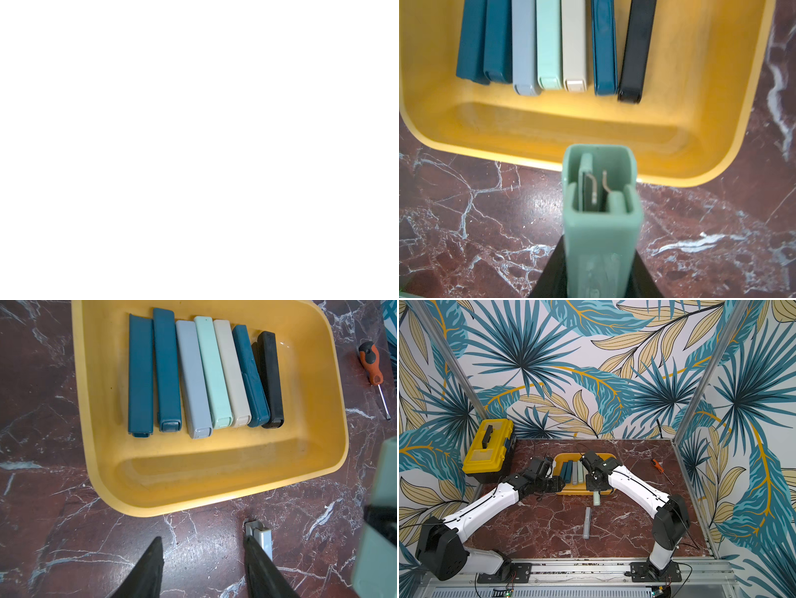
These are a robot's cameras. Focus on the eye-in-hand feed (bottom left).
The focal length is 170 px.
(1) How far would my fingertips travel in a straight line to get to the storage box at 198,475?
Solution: 14.3cm
